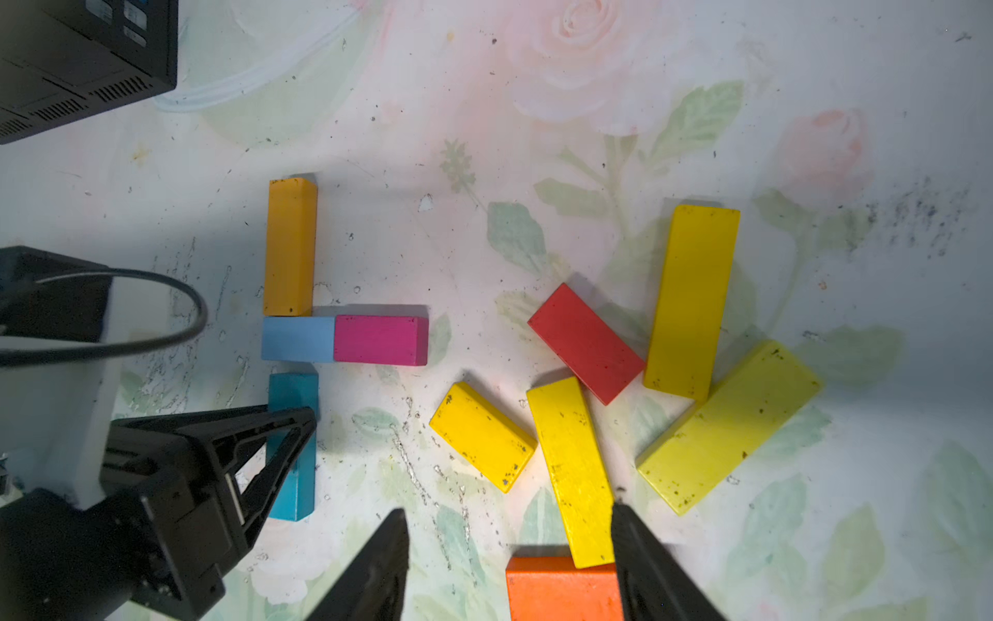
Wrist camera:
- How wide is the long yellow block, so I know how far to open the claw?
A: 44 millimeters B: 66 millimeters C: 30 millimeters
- C: 30 millimeters
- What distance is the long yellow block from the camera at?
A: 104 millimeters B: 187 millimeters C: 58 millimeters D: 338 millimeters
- B: 187 millimeters
